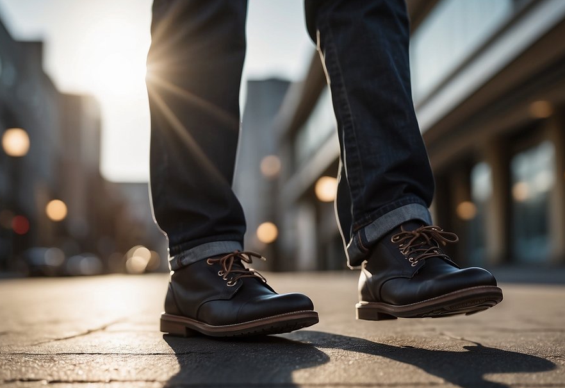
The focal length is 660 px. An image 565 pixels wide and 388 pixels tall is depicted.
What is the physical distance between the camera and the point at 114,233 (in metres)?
53.6

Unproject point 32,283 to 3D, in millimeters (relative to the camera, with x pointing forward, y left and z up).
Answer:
(10144, 3794, -1368)

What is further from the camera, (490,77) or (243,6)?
(490,77)

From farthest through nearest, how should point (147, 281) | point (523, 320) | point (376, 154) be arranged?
1. point (147, 281)
2. point (523, 320)
3. point (376, 154)

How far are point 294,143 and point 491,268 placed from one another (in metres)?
23.6

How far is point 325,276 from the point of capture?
1469 cm

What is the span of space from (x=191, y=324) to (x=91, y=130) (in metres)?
66.6

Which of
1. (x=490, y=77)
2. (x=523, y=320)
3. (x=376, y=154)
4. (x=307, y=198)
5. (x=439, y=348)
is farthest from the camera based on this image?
(x=307, y=198)

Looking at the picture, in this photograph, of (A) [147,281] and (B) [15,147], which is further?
(B) [15,147]

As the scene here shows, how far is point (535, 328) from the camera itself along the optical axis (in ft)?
5.49

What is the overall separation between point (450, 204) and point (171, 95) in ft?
64.8

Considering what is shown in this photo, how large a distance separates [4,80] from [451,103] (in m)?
24.1

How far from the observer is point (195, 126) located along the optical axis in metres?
1.52

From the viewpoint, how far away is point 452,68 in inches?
556

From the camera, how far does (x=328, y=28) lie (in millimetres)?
1519

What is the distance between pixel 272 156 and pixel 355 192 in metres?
49.3

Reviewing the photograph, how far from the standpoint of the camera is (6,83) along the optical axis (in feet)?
104

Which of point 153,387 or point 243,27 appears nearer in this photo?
point 153,387

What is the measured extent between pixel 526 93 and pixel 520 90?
14cm

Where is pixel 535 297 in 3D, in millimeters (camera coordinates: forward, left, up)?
(3819, -1498, -610)

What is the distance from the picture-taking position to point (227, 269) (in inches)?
55.3

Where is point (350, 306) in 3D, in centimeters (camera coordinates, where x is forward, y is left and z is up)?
(286, -30, -49)

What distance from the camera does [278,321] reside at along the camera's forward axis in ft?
4.17
